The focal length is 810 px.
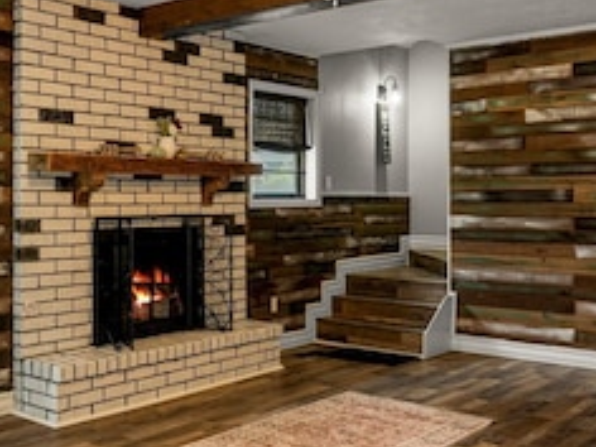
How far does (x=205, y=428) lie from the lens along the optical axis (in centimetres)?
455

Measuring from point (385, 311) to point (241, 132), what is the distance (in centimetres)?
199

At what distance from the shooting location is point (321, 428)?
463 cm

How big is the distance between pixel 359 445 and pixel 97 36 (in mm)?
2957

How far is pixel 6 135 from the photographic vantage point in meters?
4.60

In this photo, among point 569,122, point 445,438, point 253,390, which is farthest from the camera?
point 569,122

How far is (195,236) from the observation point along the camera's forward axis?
19.4 feet

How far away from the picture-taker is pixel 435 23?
6.25 meters

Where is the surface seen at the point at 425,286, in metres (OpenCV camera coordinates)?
(1.04, 0.54, 7.30)

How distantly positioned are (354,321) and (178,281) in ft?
6.23

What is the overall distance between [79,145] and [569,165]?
375 cm

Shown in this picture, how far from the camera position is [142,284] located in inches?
219

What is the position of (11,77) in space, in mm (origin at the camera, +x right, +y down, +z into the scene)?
(-1719, -877, 4618)

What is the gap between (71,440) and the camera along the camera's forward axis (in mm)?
4206

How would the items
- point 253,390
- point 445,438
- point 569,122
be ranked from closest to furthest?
point 445,438 → point 253,390 → point 569,122

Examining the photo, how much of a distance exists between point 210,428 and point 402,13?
3152 millimetres

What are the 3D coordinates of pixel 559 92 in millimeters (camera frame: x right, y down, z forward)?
(1941, -1015, 6613)

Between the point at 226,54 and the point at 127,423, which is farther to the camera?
the point at 226,54

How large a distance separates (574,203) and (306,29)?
7.94 ft

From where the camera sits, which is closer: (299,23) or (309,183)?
(299,23)

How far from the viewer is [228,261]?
20.3ft

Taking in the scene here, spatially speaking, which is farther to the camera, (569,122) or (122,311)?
(569,122)

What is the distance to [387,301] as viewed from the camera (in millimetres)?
7148
